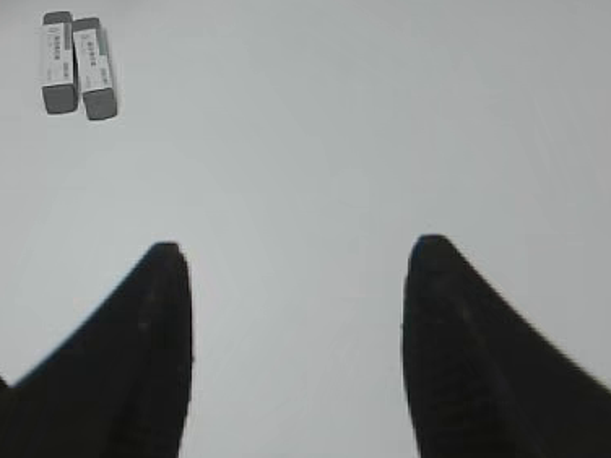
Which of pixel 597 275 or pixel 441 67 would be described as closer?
pixel 597 275

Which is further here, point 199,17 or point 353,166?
point 199,17

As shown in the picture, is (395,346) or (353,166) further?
(353,166)

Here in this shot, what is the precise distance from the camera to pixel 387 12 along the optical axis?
1.402 feet

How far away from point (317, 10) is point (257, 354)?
0.196m

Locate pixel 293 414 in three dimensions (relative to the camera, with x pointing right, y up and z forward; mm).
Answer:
(-5, -72, 323)

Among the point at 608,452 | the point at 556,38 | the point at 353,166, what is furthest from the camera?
the point at 556,38

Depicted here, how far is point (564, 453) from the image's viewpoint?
0.233ft

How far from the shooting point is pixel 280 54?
1.350 feet

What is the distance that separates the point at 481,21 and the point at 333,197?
0.460 ft

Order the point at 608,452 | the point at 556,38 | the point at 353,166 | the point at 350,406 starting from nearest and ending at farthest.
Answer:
1. the point at 608,452
2. the point at 350,406
3. the point at 353,166
4. the point at 556,38

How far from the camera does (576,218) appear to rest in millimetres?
366

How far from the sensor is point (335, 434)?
32.0cm

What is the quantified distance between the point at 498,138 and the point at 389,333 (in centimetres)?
11.6

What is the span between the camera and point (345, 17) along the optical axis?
425 mm

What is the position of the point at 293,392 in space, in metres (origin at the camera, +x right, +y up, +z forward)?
(-0.005, -0.064, 0.327)

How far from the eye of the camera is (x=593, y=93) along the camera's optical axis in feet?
1.317

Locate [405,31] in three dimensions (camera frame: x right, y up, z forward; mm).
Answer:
(54, 106, 421)

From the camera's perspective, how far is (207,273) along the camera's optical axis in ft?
1.149

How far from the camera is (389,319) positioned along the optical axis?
1.120 ft

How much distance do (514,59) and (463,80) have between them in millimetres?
32

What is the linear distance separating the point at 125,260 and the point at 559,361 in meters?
0.285

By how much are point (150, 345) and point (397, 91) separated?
32.5 centimetres
